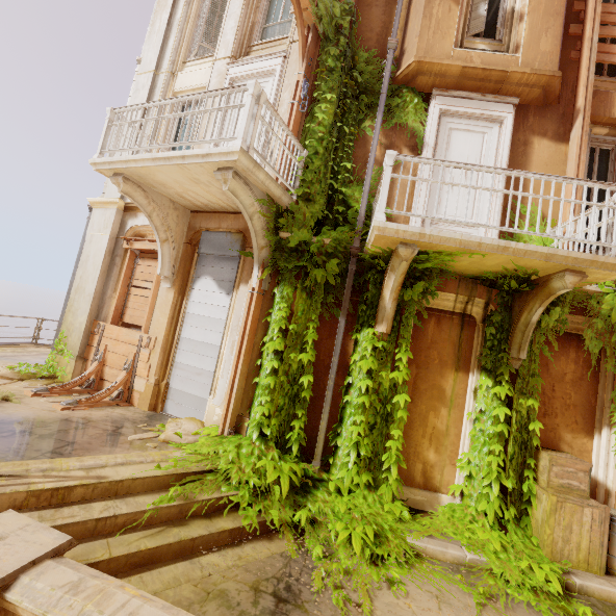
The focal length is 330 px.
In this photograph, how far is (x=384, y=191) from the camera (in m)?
4.79

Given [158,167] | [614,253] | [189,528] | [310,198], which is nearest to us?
[189,528]

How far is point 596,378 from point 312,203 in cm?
617

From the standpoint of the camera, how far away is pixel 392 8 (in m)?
7.19

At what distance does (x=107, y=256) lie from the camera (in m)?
8.58

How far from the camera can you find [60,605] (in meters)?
1.80

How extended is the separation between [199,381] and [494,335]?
19.3 feet

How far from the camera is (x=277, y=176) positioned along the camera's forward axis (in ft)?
19.5

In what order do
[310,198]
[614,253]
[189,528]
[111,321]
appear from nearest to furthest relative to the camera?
1. [189,528]
2. [614,253]
3. [310,198]
4. [111,321]

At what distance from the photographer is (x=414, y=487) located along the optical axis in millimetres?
6150

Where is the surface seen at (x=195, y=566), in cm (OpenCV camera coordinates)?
(-128, 292, 387)

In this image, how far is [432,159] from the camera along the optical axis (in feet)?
15.7

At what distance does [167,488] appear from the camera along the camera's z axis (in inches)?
183

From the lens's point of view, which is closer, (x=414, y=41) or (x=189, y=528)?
(x=189, y=528)

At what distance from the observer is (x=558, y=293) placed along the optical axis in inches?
194

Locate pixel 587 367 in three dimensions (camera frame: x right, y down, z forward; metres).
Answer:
(5.14, 1.09, 6.10)

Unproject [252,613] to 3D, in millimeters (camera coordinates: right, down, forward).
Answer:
(-550, 3025, 3401)

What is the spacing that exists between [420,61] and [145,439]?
8637 millimetres

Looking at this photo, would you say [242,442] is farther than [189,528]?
Yes

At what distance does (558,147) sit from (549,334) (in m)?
3.86

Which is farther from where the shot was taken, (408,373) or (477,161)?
(477,161)

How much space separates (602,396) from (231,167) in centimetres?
756

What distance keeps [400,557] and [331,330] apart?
362 centimetres
